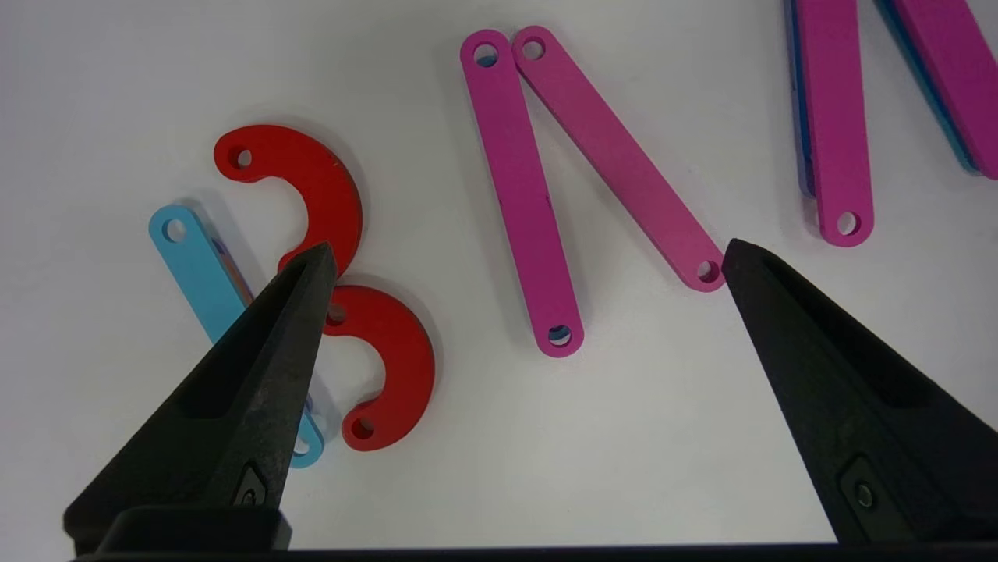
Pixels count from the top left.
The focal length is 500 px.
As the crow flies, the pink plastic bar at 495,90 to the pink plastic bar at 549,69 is 0.9 inches.
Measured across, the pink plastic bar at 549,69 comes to 0.8 inches.
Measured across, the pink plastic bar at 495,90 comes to 0.8 inches.
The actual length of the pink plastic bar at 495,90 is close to 5.1 inches.
